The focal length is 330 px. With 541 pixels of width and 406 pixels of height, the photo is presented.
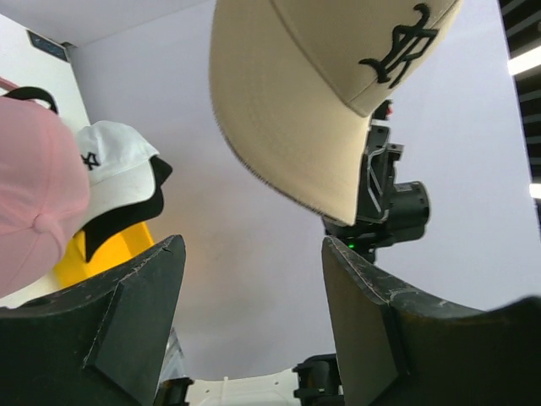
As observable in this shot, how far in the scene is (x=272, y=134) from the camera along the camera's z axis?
17.5 centimetres

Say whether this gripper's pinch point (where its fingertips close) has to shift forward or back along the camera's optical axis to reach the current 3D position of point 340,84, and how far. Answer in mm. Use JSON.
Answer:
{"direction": "forward", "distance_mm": 47}

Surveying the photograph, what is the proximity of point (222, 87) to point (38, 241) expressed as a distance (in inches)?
7.76

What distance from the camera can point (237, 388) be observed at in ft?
1.825

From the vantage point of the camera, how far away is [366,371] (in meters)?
0.083

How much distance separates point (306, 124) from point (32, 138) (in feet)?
0.686

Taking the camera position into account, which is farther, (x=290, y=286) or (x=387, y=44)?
(x=290, y=286)

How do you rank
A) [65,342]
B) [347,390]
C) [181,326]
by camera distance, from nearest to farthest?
[65,342] < [347,390] < [181,326]

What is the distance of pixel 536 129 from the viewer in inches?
79.79

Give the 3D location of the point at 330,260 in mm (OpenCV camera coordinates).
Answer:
(26, 21, 127)

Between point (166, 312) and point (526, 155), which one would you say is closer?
point (166, 312)

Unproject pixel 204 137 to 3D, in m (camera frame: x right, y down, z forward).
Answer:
(-0.146, -0.169, 0.819)

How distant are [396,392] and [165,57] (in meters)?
0.878

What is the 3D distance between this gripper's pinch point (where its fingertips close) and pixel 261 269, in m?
0.710

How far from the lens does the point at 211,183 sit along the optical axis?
83.0 centimetres

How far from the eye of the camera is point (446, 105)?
0.738m

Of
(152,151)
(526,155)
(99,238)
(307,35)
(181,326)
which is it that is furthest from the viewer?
(181,326)

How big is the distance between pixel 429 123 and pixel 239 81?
27.91 inches

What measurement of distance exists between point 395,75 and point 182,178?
0.692 m

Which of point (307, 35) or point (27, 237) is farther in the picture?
point (27, 237)

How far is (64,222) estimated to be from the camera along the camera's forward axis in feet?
0.888

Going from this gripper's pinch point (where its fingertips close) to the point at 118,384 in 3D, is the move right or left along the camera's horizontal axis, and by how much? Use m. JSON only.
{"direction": "left", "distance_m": 0.032}

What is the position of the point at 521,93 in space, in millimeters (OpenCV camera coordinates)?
(1587, -696, 2026)

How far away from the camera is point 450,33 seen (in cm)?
71.8

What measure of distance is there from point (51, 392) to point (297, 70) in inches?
6.71

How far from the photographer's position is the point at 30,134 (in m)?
0.249

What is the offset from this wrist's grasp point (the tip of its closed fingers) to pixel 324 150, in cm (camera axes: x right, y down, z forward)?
(4.1, -5.0, 4.8)
